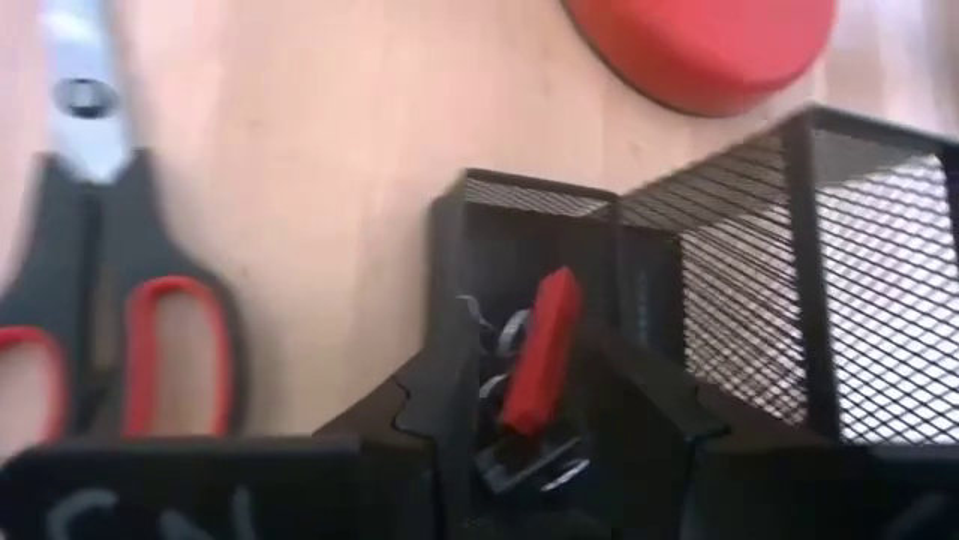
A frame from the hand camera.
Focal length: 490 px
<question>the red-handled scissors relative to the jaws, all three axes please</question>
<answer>Left by 112 mm, up by 18 mm, forward by 28 mm</answer>
